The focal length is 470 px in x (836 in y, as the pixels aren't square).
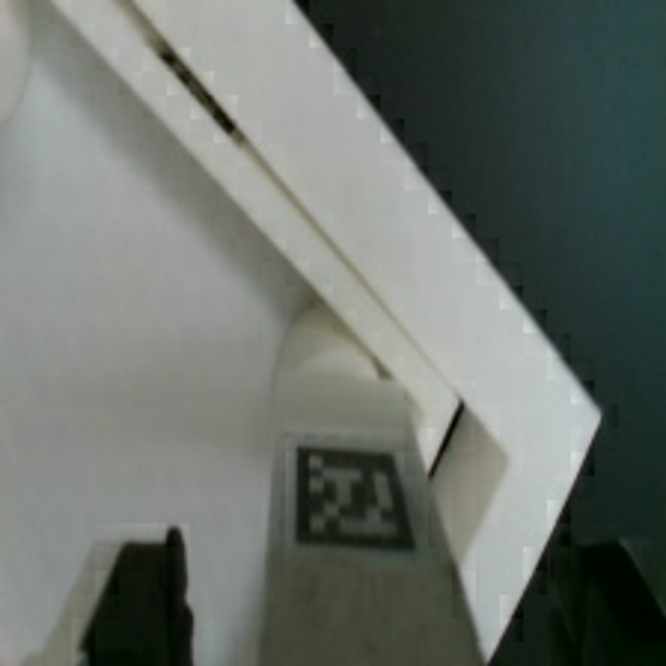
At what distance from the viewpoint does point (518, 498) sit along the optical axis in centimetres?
13.1

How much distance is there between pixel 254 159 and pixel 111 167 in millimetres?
47

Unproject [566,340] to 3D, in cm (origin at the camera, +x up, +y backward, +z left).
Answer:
(-0.2, -15.8, -7.7)

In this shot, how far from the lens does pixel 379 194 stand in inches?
4.38

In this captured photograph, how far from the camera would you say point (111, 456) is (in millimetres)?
139

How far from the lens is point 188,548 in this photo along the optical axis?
0.472 ft

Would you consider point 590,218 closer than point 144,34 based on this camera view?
No

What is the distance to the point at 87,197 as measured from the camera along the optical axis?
128mm

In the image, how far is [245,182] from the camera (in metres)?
0.107

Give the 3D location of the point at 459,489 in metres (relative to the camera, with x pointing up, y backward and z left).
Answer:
(-0.028, -0.145, -0.037)

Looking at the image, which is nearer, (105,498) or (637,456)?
(105,498)

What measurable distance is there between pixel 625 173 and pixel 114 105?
154 mm

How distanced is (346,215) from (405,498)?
0.165ft

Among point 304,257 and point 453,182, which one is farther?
point 453,182

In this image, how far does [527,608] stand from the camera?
0.175 metres

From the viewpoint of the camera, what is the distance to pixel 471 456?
0.144 m

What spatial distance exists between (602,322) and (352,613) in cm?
13.5

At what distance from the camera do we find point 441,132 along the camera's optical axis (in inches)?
5.60

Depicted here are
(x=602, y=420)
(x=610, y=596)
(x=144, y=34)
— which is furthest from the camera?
(x=602, y=420)

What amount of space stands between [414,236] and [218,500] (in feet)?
0.246

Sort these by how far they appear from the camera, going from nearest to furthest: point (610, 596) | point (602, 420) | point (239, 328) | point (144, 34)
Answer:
point (610, 596) → point (144, 34) → point (239, 328) → point (602, 420)

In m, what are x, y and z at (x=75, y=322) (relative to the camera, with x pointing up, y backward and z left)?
(0.001, -0.133, 0.074)

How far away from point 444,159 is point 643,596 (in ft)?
0.293
